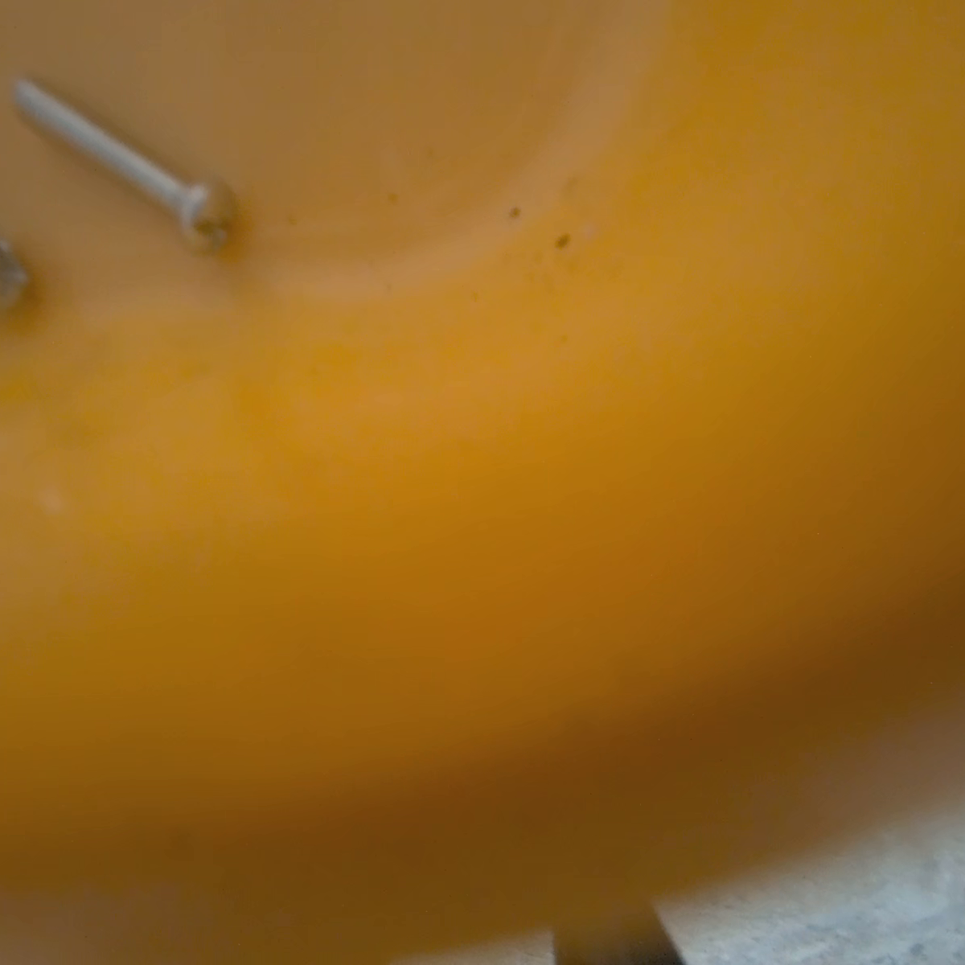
Input: What is the projected distance from the fingertips to the small silver screw seen at (203, 206) along the approach direction (cm)? Just the number.
Output: 1.2
Input: Is the small silver screw seen at (203, 206) to the gripper's left or to its right?
Output: left
Input: In the end effector frame, what up/down move lines me up with the small silver screw seen at (203, 206) (cm)?
Output: up: 8.9
